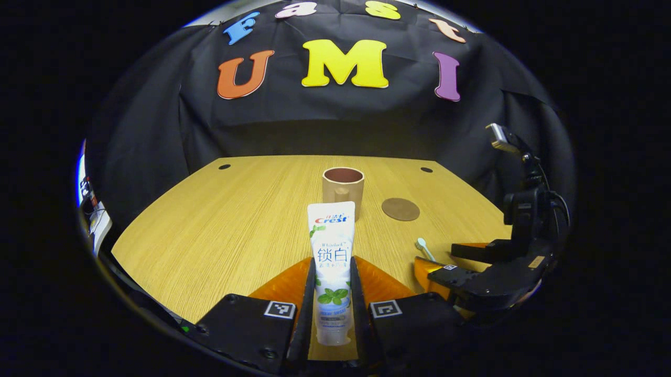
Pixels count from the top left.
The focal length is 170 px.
Prompt: Of the spot at (340, 231) and the spot at (386, 184), which has the smaller depth?
Response: spot at (340, 231)

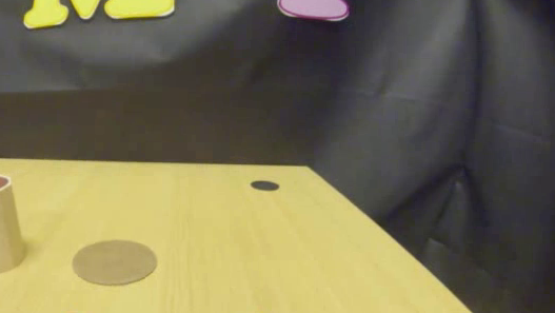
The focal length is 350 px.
Prompt: Of the spot at (304, 274) and the spot at (137, 62), which has the smaller depth?
Response: spot at (304, 274)

